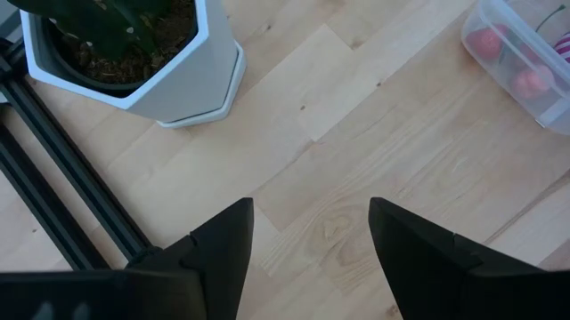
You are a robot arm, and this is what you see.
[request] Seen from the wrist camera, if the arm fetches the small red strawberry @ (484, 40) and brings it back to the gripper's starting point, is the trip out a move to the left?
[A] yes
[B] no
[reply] B
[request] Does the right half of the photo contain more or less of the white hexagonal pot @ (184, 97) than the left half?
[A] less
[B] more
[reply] A
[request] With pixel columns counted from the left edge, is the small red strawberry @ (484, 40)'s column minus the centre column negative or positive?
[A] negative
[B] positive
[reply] B
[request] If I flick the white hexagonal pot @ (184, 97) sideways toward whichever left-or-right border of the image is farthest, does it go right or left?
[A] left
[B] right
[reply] B
